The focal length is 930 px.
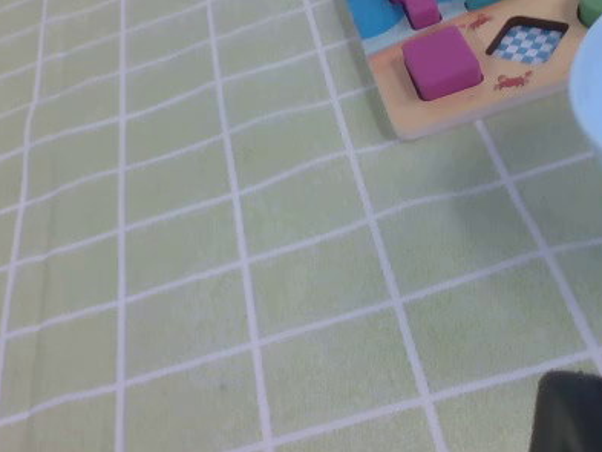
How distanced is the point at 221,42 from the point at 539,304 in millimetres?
226

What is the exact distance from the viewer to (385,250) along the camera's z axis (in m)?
0.312

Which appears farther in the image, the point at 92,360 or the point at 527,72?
the point at 527,72

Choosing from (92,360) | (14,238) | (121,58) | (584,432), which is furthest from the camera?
(121,58)

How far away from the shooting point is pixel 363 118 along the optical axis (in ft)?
1.202

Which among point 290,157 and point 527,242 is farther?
point 290,157

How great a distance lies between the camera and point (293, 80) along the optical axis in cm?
40.0

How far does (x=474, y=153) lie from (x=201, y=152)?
0.113 meters

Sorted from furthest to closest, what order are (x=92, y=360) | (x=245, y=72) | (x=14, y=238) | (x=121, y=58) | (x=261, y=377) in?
1. (x=121, y=58)
2. (x=245, y=72)
3. (x=14, y=238)
4. (x=92, y=360)
5. (x=261, y=377)

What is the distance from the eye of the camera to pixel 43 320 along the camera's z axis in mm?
335

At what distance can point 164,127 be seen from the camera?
1.325ft

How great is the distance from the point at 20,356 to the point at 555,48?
0.744 feet

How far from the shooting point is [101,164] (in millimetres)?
398

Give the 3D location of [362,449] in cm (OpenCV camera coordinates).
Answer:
(1.7, 6.2, 25.9)

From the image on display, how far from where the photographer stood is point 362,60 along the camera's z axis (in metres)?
0.396

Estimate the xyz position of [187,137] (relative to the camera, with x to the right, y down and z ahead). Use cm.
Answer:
(-4.8, -3.8, 39.4)

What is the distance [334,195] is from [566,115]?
0.085 meters

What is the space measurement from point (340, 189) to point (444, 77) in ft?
0.194

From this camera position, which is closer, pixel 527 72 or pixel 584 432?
pixel 584 432

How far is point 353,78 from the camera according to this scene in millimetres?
388

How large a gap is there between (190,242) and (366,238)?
6.8 cm

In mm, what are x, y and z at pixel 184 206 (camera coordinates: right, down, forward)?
(-45, -8, 360)

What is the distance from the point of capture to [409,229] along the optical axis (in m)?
0.315
